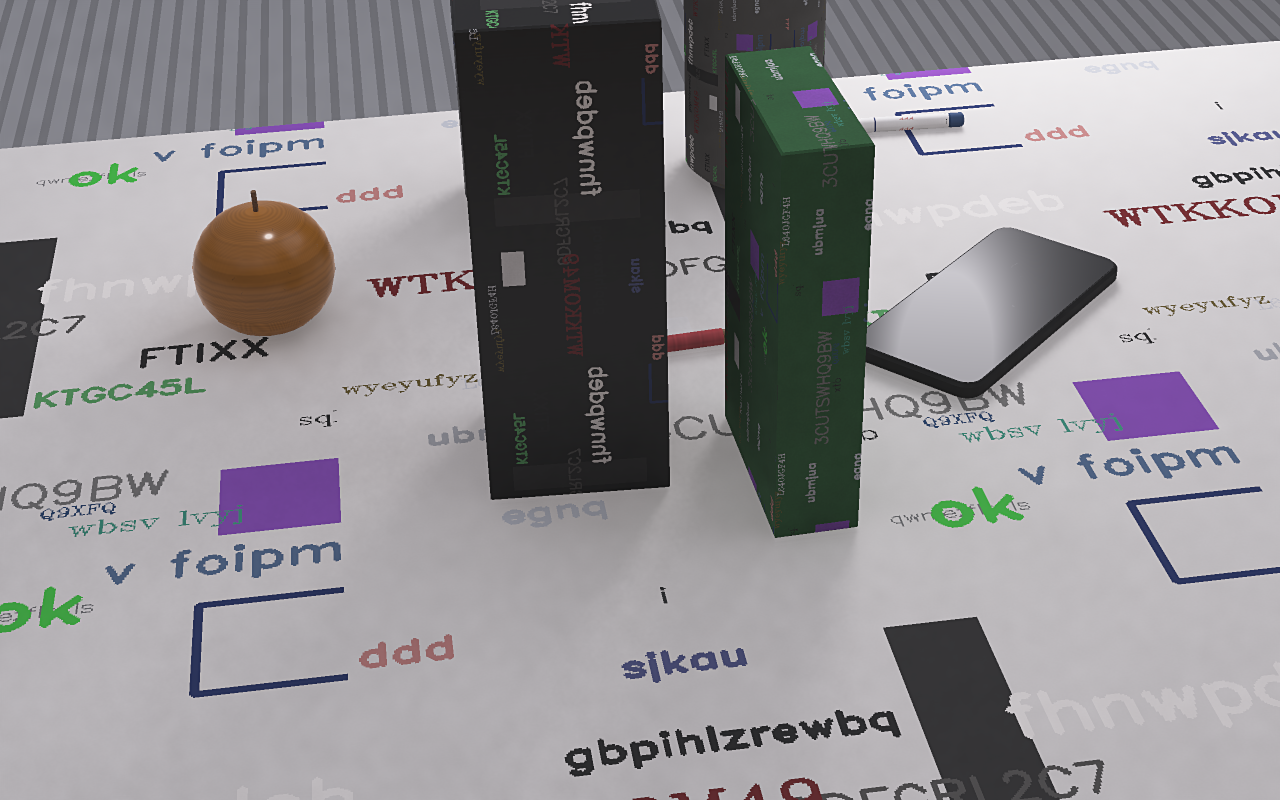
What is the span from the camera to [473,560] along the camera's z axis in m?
0.809

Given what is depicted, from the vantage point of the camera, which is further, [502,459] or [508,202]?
[502,459]

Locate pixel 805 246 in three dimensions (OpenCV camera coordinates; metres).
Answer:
(0.061, -0.056, 0.744)

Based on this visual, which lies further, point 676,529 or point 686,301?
point 686,301

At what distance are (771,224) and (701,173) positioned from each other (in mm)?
324

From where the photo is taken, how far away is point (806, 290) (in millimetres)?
755

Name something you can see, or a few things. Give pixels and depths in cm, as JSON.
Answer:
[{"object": "phone", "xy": [986, 311], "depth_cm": 94.5}]

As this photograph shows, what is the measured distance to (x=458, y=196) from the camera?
3.516ft

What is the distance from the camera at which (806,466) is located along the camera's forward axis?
79.9cm

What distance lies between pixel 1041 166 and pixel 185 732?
575 mm

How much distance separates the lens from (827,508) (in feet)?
2.667

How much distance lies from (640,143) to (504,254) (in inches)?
2.72

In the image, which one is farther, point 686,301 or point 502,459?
point 686,301

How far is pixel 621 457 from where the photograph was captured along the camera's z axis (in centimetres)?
83.7

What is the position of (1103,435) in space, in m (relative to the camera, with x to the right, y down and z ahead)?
(0.200, 0.015, 0.872)

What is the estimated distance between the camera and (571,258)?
78.3 centimetres

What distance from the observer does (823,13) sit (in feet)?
3.387

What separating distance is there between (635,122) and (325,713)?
24.6cm
